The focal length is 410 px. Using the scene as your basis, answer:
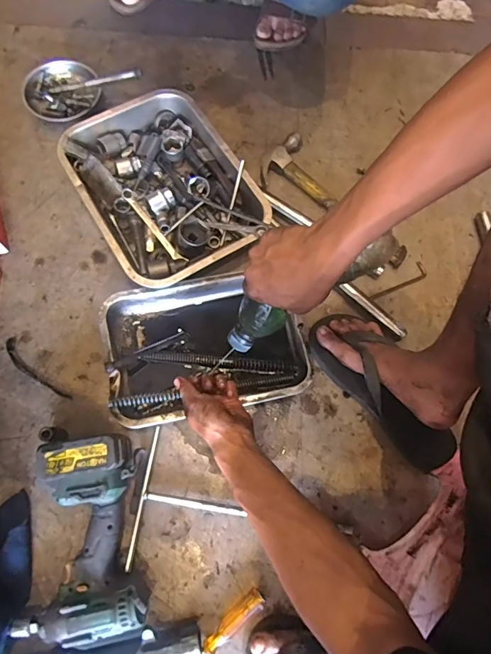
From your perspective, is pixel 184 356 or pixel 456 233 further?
pixel 456 233

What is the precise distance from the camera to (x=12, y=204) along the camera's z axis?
75.1 cm

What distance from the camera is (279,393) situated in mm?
611

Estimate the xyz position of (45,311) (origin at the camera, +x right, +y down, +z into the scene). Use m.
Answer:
(-0.337, -0.027, 0.685)

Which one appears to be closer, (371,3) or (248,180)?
(248,180)

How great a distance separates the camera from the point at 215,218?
741 millimetres

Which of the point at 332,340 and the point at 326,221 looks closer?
the point at 326,221

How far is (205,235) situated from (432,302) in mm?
412

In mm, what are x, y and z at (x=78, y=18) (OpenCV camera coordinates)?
(-385, -710, 939)

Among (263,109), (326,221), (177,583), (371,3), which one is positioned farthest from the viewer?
(371,3)

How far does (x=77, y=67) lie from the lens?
2.712 ft

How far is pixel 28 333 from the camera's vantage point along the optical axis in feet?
2.197

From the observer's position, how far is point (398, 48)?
909 millimetres

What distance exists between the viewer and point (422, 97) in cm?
88.4

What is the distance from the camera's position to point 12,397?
0.632 meters

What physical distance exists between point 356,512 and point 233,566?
196 millimetres

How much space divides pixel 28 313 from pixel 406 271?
0.655 metres

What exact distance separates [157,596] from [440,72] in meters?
1.134

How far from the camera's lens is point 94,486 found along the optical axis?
0.534 metres

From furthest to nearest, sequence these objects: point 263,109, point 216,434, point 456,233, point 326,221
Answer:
point 263,109 → point 456,233 → point 216,434 → point 326,221

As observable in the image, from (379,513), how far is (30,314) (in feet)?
2.089

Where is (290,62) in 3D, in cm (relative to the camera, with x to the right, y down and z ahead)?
(9.9, -58.2, 89.8)

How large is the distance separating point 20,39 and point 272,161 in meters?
0.644
